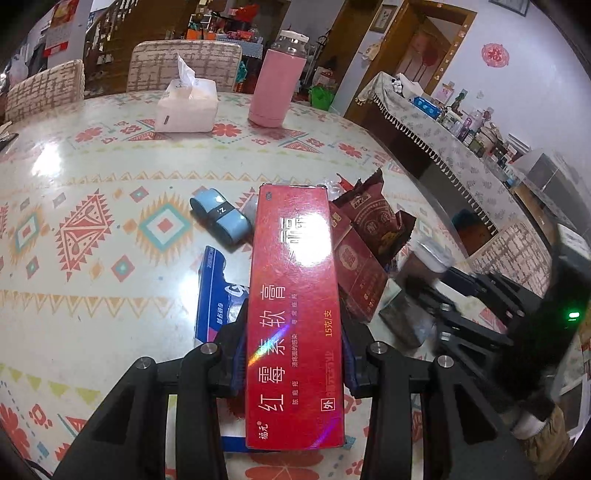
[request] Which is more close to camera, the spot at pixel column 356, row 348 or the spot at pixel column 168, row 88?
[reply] spot at pixel column 356, row 348
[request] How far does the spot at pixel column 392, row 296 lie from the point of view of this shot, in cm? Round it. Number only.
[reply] 22
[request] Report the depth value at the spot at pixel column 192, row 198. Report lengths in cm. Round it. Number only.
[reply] 19
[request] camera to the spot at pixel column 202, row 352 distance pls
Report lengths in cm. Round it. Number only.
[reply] 7
